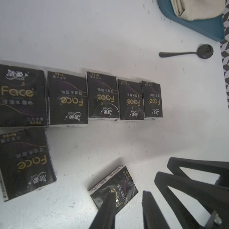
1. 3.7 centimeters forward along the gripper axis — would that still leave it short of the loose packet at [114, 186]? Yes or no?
yes
